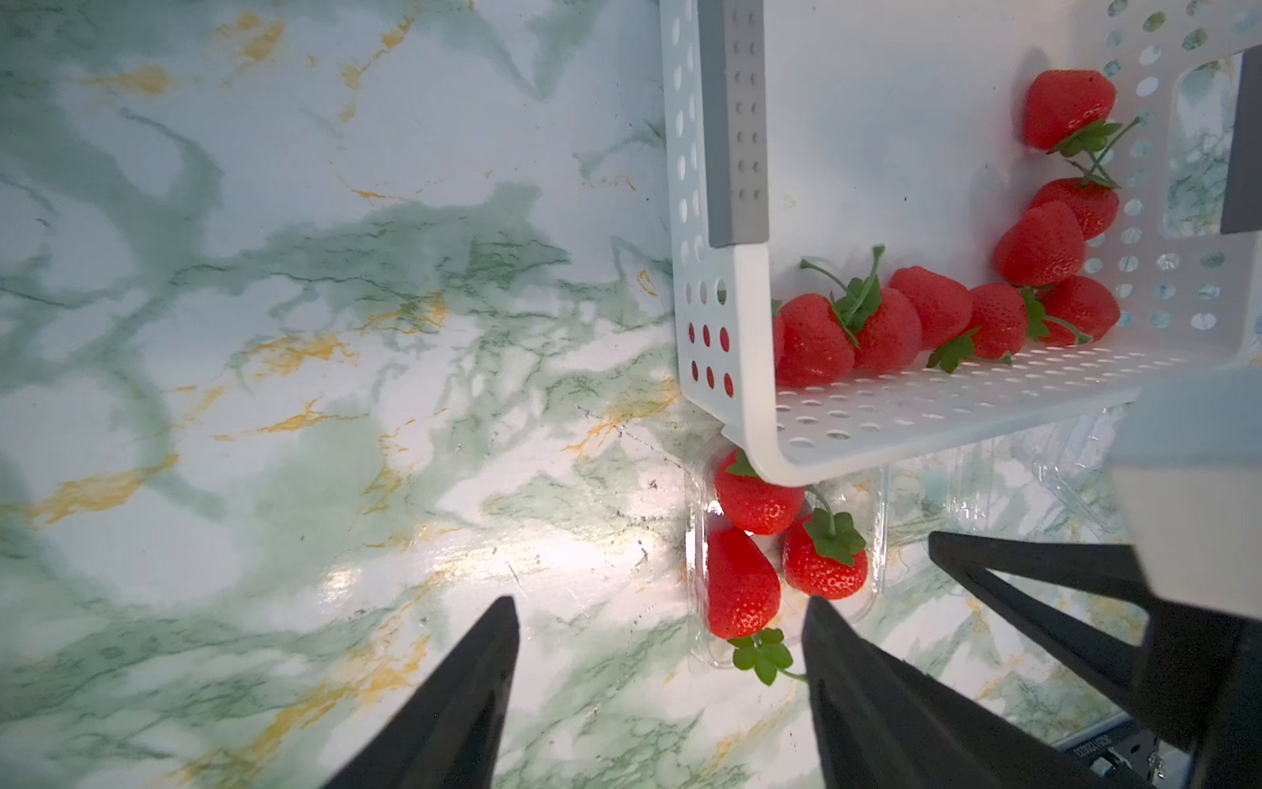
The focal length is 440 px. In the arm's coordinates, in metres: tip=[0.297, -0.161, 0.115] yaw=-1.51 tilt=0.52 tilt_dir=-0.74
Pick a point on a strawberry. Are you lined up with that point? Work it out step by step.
Strawberry: pixel (760, 505)
Where the gripper would land: (558, 471)
Offset right in the picture ≈ 0.083 m
Offset up in the picture ≈ -0.017 m
Picture right, in the arm's axes = (cos(yaw), sin(yaw)) = (cos(-1.51), sin(-1.51)) = (0.061, -0.998)
Picture up, in the arm's axes = (-sin(yaw), cos(yaw)) = (0.998, 0.061)
Move = offset right · picture right + offset up · picture up = 0.083 · (0.061, -0.998) + (-0.017) · (0.998, 0.061) = (-0.012, -0.084) m
Target = tip + move = (0.297, -0.161) + (-0.012, -0.084) = (0.285, -0.245) m
Length of the move = √((-0.012)² + (-0.084)²) = 0.085 m
Lined up (within 0.02 m)? 0.085 ≥ 0.02, so no
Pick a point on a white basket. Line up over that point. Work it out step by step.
White basket: pixel (900, 166)
Where the gripper would land: (558, 471)
Offset right in the picture ≈ 0.180 m
Offset up in the picture ≈ 0.133 m
Picture right, in the arm's axes = (cos(yaw), sin(yaw)) = (cos(-1.51), sin(-1.51)) = (0.061, -0.998)
Picture up, in the arm's axes = (-sin(yaw), cos(yaw)) = (0.998, 0.061)
Move = offset right · picture right + offset up · picture up = 0.180 · (0.061, -0.998) + 0.133 · (0.998, 0.061) = (0.144, -0.172) m
Target = tip + move = (0.297, -0.161) + (0.144, -0.172) = (0.441, -0.333) m
Length of the move = √(0.144² + (-0.172)²) = 0.224 m
Already lined up (within 0.02 m)? 0.224 ≥ 0.02, so no
